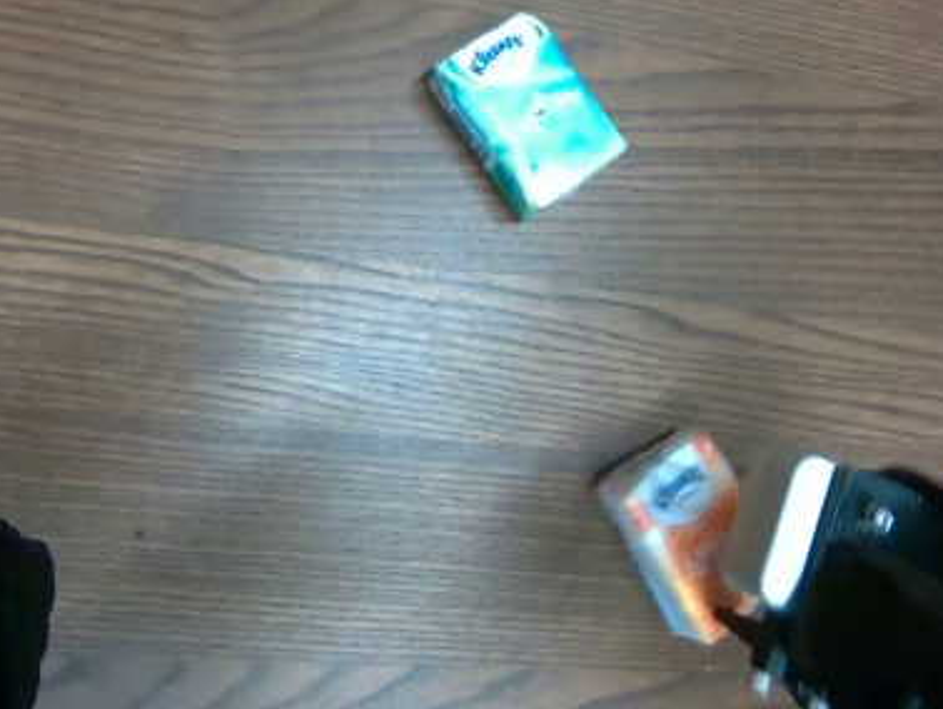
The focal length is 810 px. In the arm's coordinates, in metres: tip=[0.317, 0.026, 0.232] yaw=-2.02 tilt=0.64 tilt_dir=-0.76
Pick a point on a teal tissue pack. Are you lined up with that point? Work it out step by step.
Teal tissue pack: pixel (530, 116)
Spot straight below the gripper: (286, 454)
Error right in the picture ~ 0.093 m
Error up in the picture ~ 0.139 m
Picture right, in the arm's axes = (cos(yaw), sin(yaw)) = (cos(-2.02), sin(-2.02)) = (-0.434, -0.901)
Picture up, in the arm's axes = (-sin(yaw), cos(yaw)) = (0.901, -0.434)
Move = error right * picture right + error up * picture up = 0.093 * (-0.434, -0.901) + 0.139 * (0.901, -0.434) = (0.085, -0.144) m
Goal = tip + move = (0.317, 0.026) + (0.085, -0.144) = (0.402, -0.118) m
Distance to move = sqrt(0.085**2 + (-0.144)**2) = 0.167 m
Lined up (within 0.02 m)? 0.167 >= 0.02, so no
